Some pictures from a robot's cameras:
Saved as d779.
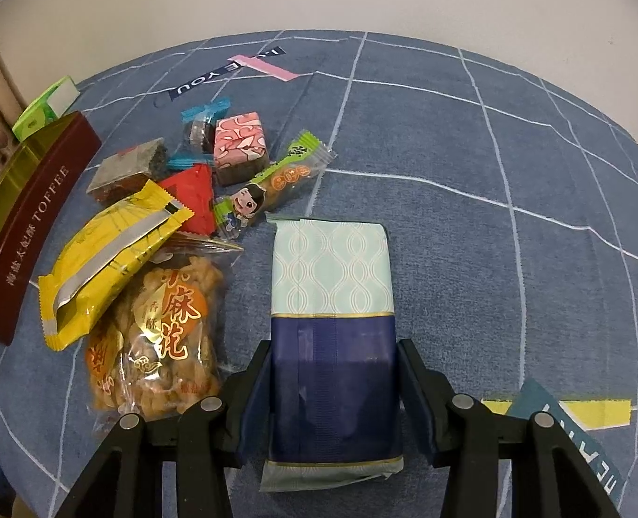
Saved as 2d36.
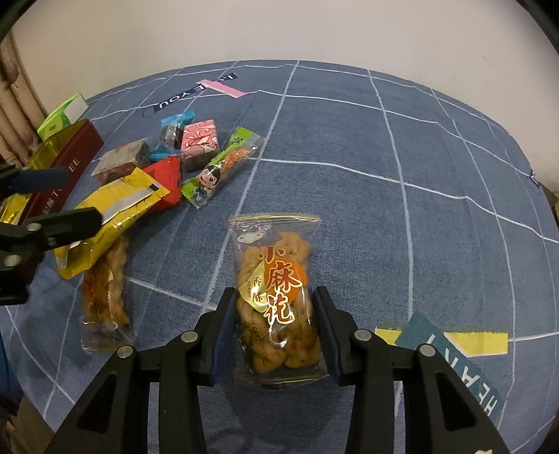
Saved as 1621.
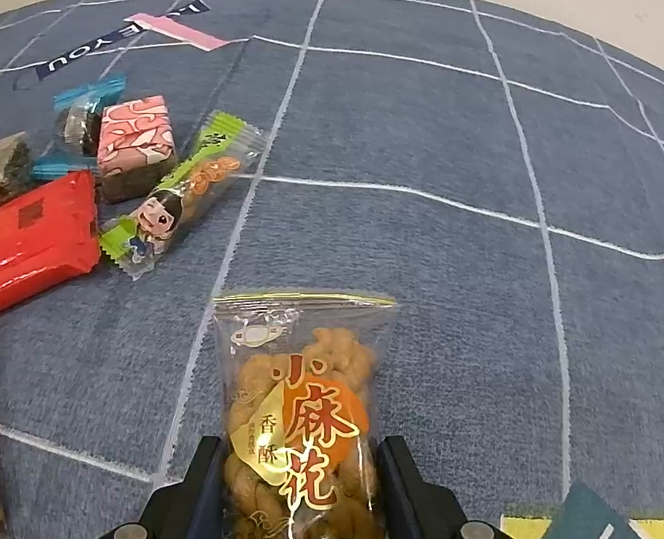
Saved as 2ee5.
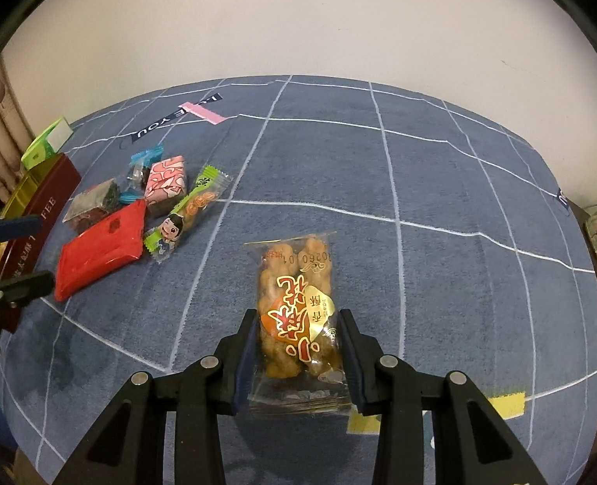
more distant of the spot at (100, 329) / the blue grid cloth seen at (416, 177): The blue grid cloth seen at (416, 177).
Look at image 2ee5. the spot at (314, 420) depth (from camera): 10 cm.
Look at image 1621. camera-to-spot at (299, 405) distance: 11 cm.
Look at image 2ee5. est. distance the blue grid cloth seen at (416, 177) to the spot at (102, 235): 27 cm.
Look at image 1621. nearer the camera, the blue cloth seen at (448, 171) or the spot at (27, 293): The spot at (27, 293).
